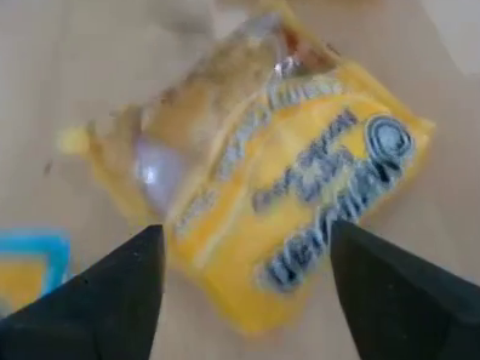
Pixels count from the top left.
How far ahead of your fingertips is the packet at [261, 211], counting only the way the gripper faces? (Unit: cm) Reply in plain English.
The forward distance from the fingertips along the tool axis to the packet at [261, 211] is 4.1 cm.
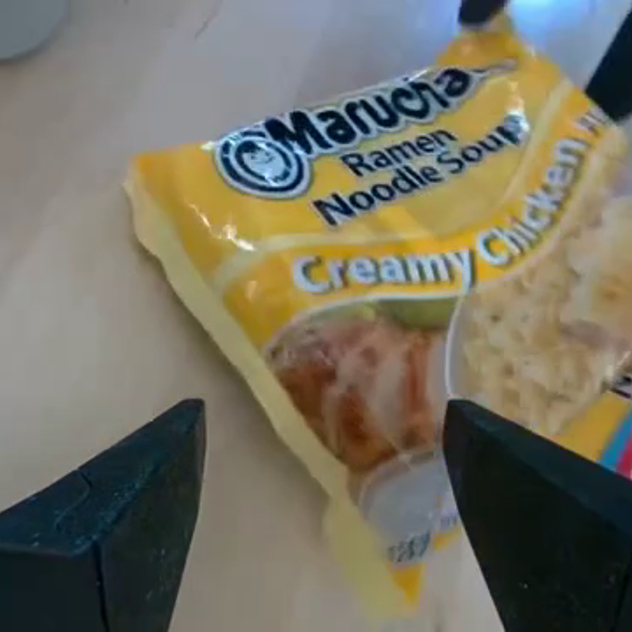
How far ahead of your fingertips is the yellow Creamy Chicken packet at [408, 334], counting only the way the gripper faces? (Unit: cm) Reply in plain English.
The forward distance from the fingertips along the tool axis to the yellow Creamy Chicken packet at [408, 334] is 2.6 cm.
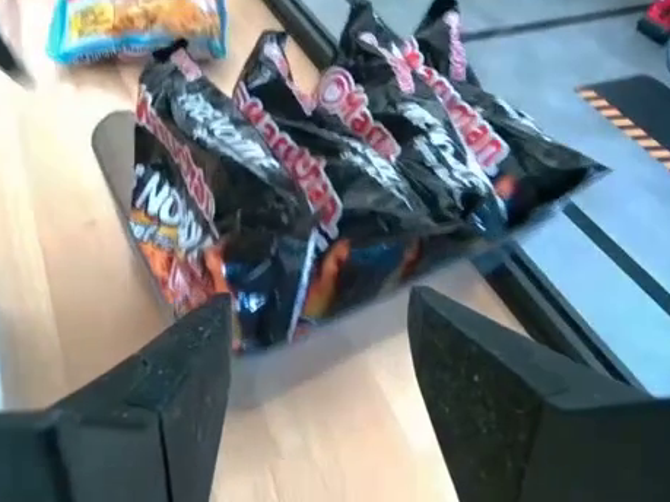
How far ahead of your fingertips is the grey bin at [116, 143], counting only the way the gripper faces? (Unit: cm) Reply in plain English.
The forward distance from the fingertips along the tool axis to the grey bin at [116, 143] is 22.4 cm.
